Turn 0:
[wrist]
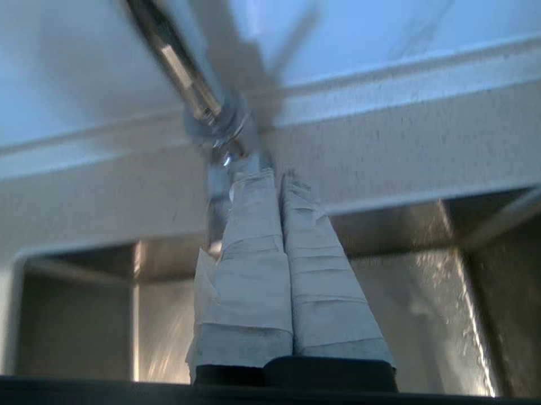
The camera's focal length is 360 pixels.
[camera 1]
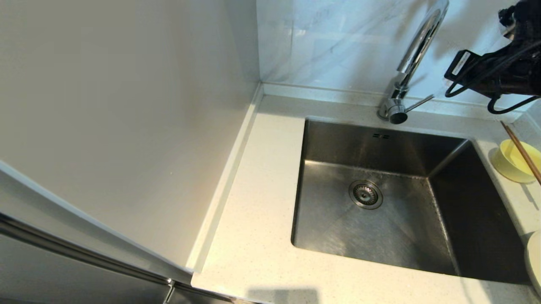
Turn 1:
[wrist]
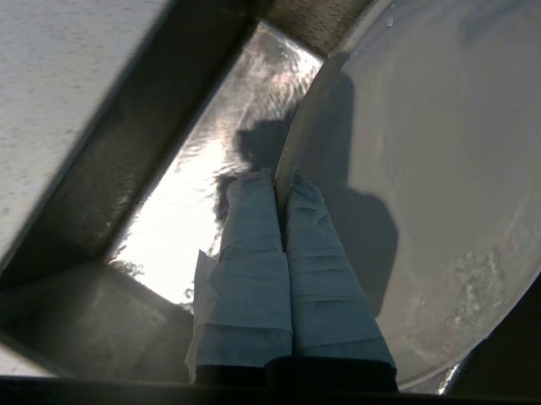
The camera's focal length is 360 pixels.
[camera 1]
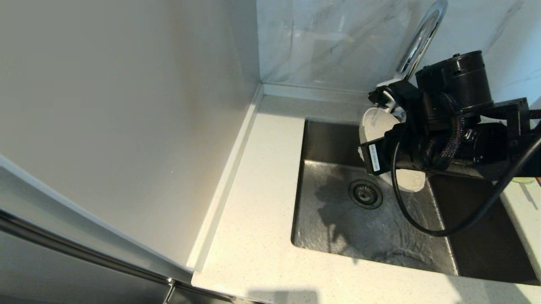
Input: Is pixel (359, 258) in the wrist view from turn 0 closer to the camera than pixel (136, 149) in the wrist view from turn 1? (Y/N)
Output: N
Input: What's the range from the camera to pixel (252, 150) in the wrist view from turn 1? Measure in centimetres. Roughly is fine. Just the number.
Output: 47
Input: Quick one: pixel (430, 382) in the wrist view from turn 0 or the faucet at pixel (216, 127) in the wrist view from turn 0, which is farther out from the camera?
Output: pixel (430, 382) in the wrist view from turn 0
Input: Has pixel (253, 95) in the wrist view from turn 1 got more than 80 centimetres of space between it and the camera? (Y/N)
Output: N
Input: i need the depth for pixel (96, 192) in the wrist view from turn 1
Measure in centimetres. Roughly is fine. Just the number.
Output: 30
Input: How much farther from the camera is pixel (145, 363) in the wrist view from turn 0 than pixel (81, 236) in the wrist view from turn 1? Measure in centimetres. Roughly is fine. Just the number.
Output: 19
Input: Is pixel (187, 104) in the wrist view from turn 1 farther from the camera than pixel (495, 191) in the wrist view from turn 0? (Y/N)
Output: Y
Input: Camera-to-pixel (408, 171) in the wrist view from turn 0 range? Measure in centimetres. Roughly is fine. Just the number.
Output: 33
